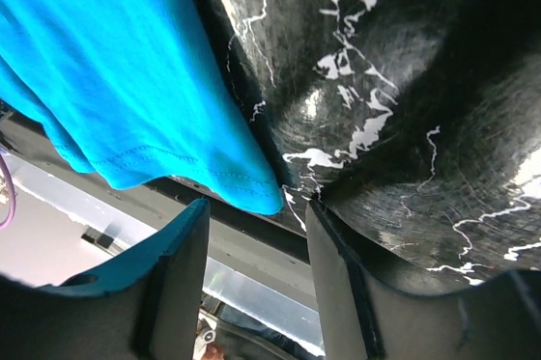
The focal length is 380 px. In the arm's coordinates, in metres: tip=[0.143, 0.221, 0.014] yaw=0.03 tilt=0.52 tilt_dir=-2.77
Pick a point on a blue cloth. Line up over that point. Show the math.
Blue cloth: pixel (74, 22)
Spot straight below the gripper: (257, 205)
Error right in the image ≈ -0.064 m
Error up in the image ≈ 0.062 m
Image right, in the arm's axes = (cos(yaw), sin(yaw)) = (cos(0.03), sin(0.03)) = (1.000, 0.030)
Image up, in the arm's axes = (-sin(yaw), cos(yaw)) = (-0.030, 1.000)
Move = error right * image right + error up * image up = -0.064 * (1.000, 0.030) + 0.062 * (-0.030, 1.000) = (-0.066, 0.060) m
New position = tip + move = (0.143, 0.221) + (-0.066, 0.060) = (0.077, 0.281) m
Length of the move = sqrt((-0.066)^2 + 0.060^2) = 0.089 m
Lined up already (within 0.02 m)? 0.089 >= 0.02, so no
